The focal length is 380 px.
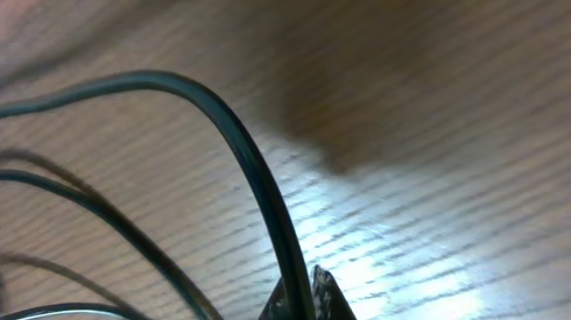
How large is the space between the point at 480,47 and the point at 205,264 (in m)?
0.123

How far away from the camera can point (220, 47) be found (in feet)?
0.407

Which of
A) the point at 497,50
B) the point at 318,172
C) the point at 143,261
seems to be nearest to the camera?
the point at 497,50

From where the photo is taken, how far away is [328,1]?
114 millimetres

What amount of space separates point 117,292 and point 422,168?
0.448 ft

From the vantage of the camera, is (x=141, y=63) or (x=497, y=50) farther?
(x=141, y=63)

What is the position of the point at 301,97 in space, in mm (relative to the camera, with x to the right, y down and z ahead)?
(5, -20, 123)

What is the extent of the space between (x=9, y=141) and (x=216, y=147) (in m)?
0.086

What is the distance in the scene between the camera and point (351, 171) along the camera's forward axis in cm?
12.7

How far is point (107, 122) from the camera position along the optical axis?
5.52 inches

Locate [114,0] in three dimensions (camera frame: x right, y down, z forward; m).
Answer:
(-0.056, -0.052, 0.126)

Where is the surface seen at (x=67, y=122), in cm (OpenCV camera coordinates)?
(-8.2, -1.4, 14.4)

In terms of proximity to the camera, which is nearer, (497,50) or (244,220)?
(497,50)

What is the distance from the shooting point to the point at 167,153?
0.456 feet

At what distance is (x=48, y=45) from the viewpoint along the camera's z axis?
136mm

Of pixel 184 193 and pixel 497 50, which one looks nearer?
pixel 497 50

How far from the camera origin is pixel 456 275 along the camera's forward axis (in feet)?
0.427

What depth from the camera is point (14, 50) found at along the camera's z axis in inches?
5.48

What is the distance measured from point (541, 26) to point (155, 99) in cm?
12.1

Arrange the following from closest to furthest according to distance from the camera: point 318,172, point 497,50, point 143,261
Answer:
point 497,50
point 318,172
point 143,261

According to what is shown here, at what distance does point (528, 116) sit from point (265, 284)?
4.25 inches

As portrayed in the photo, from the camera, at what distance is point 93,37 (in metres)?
0.132

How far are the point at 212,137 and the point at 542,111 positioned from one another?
10.5 cm
